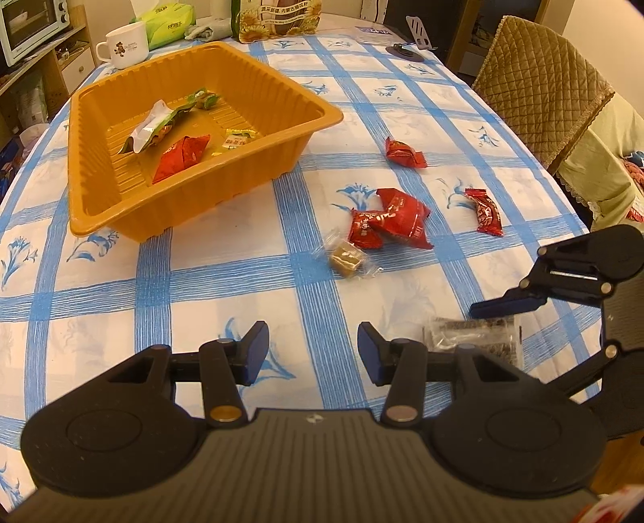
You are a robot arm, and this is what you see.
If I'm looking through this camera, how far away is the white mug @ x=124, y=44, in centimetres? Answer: 36.7
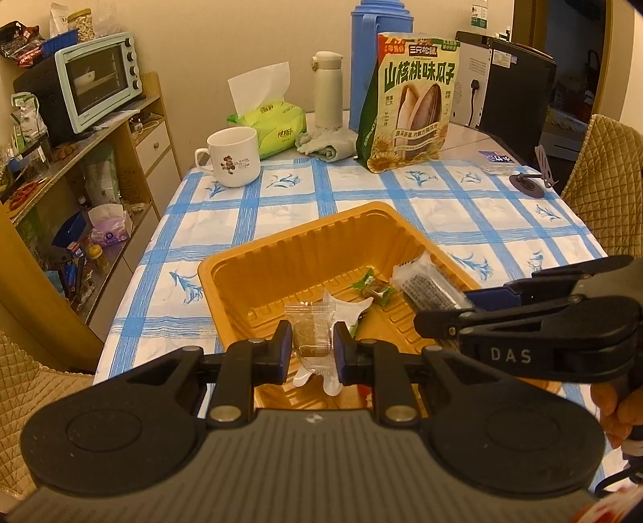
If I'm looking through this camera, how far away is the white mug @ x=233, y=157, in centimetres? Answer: 43.6
